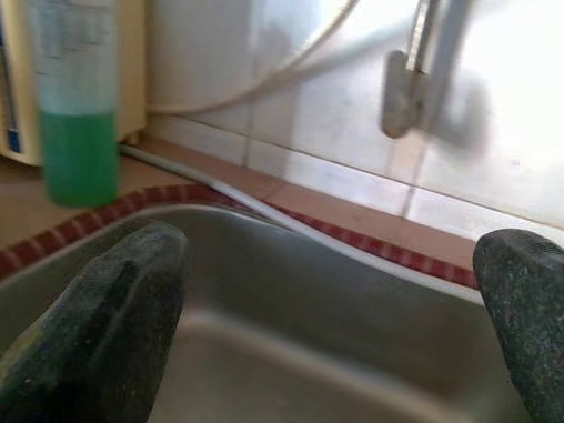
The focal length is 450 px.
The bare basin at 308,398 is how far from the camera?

Roughly 430 mm from the viewpoint.

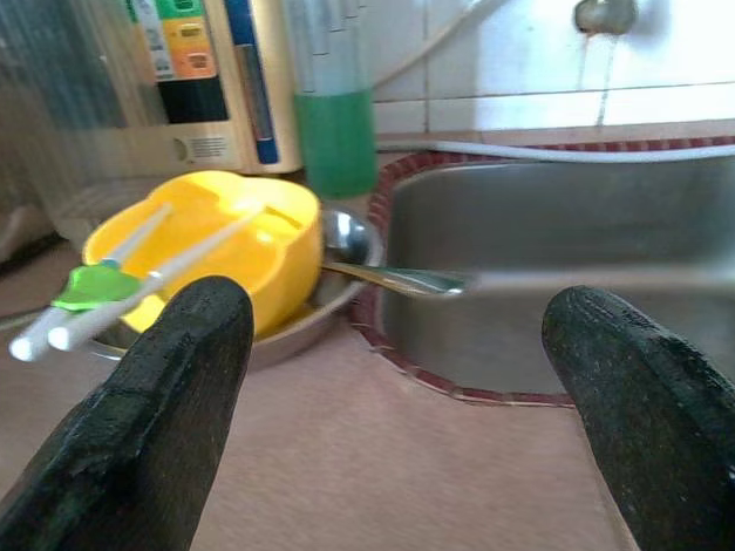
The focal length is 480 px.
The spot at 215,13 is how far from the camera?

Roughly 329 mm from the viewpoint.

